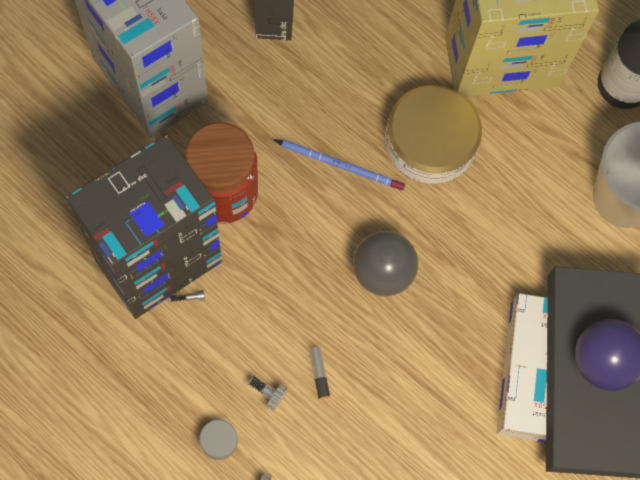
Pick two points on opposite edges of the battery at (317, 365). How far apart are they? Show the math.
Actual size ≈ 4.5 cm
Endpoints: (314, 346), (324, 398)
Size in the image = √((324 - 314)² + (398 - 346)²) = 53 px
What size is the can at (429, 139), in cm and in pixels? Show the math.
Actual size ≈ 8.8 cm
Endpoints: (411, 177), (454, 90)
Size in the image = √((454 - 411)² + (177 - 90)²) = 97 px
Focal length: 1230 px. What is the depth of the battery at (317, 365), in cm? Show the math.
Distance = focal length × actual size / size in the image = 1230 × 4.5 / 53 = 104.4 cm
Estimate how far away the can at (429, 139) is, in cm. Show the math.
Distance = focal length × actual size / size in the image = 1230 × 8.8 / 97 = 111.6 cm
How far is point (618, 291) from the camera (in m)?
1.02
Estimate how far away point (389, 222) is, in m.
1.10
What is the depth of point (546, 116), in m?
1.14
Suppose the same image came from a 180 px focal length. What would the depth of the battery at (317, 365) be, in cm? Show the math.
Distance = focal length × actual size / size in the image = 180 × 4.5 / 53 = 15.3 cm
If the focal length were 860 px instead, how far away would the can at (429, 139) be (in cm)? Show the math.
Distance = focal length × actual size / size in the image = 860 × 8.8 / 97 = 78.0 cm
